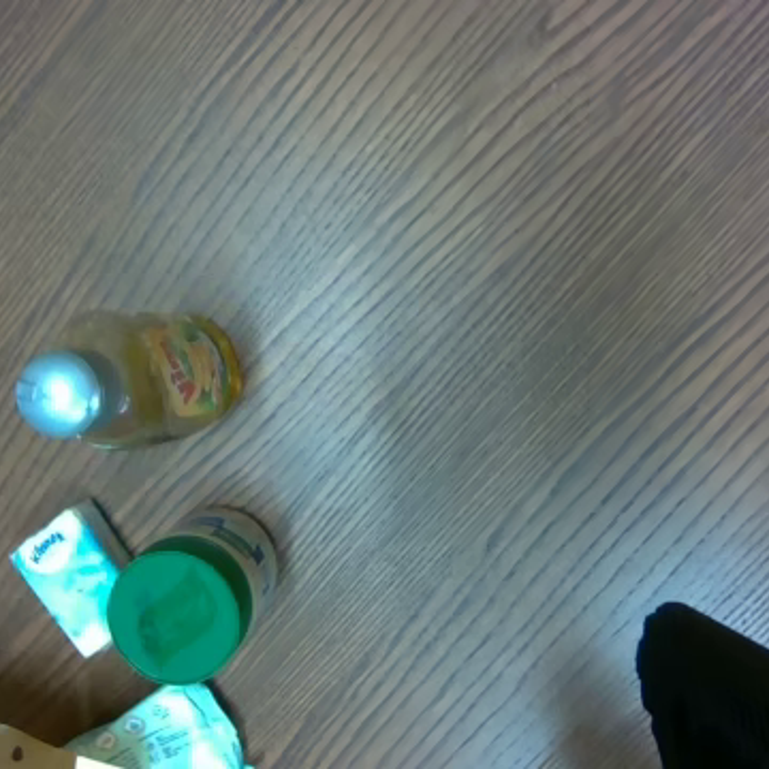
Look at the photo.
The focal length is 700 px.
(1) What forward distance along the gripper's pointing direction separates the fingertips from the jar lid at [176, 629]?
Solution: About 0.175 meters.
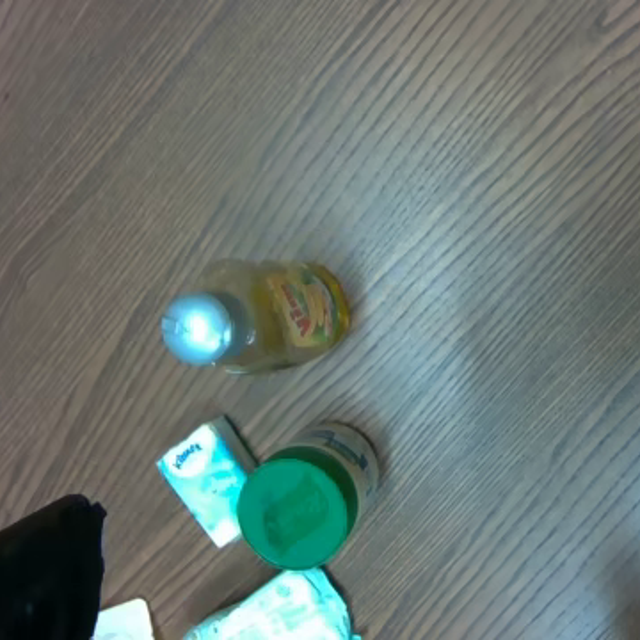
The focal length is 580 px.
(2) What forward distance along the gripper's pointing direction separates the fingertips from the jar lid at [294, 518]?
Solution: About 0.176 meters.
